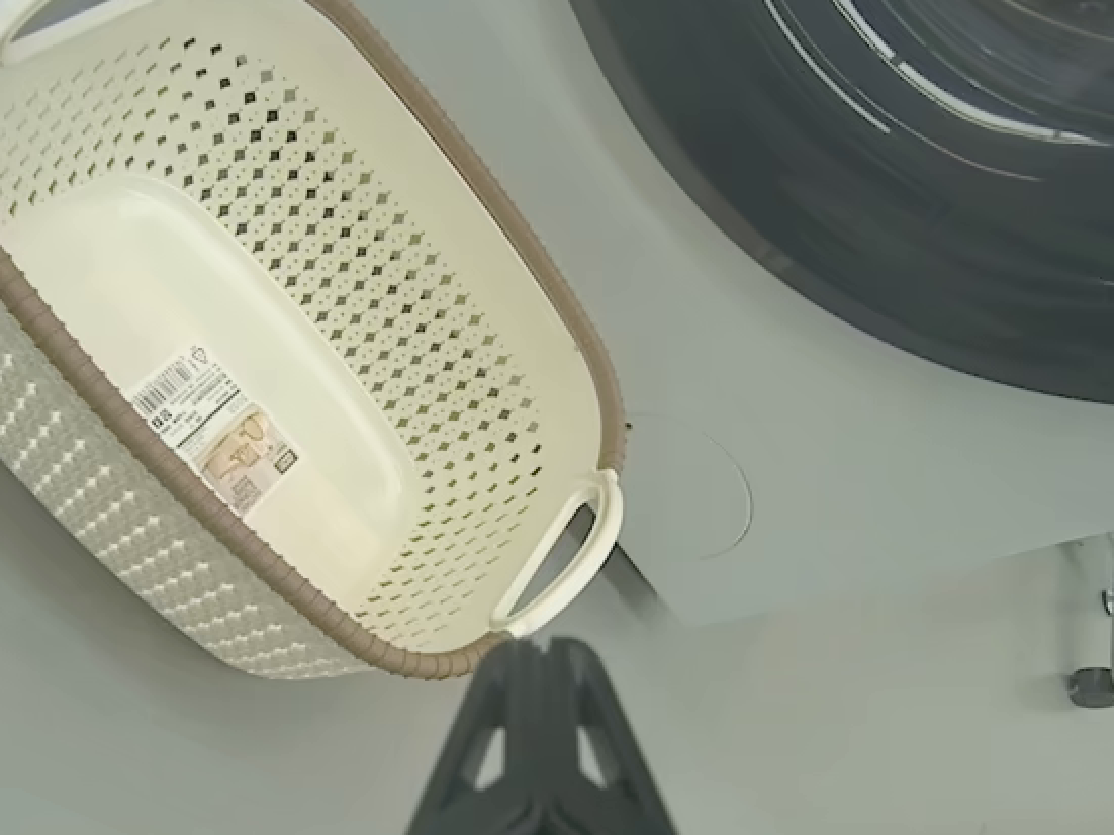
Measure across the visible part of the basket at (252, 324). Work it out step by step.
True size ~ 24.3 cm
Opposite edges: (41, 501), (466, 146)
Apparent size = sqrt((466 - 41)**2 + (501 - 146)**2) = 554 px
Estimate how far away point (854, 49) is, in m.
0.364
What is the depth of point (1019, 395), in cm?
44.9
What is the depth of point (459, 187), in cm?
46.7
